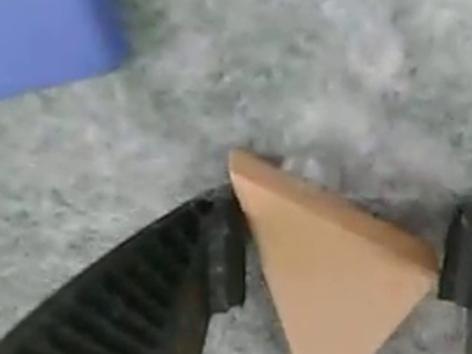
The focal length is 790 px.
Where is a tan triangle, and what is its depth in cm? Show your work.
Location: (331, 287)
Endpoints: (267, 287), (413, 235)
Size in pixels = √((413 - 267)² + (287 - 235)²) = 155 px
True size ≈ 2.3 cm
Depth = focal length × true size / size in pixels = 790 × 2.3 / 155 = 11.7 cm
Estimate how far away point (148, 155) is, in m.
0.116
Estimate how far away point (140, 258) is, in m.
0.103
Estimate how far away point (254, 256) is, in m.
0.122
